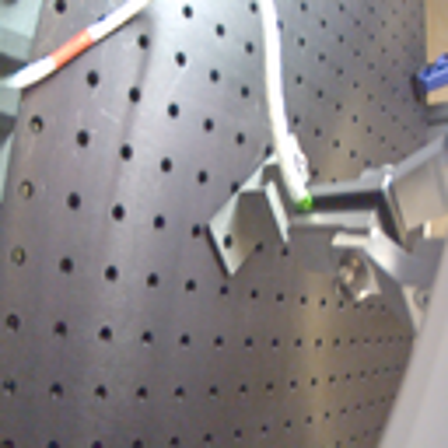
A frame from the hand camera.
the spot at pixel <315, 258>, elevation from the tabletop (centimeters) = 9.8
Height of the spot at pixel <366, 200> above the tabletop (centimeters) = 11.8
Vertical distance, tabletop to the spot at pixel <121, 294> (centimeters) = 0.0
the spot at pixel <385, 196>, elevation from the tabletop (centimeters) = 12.7
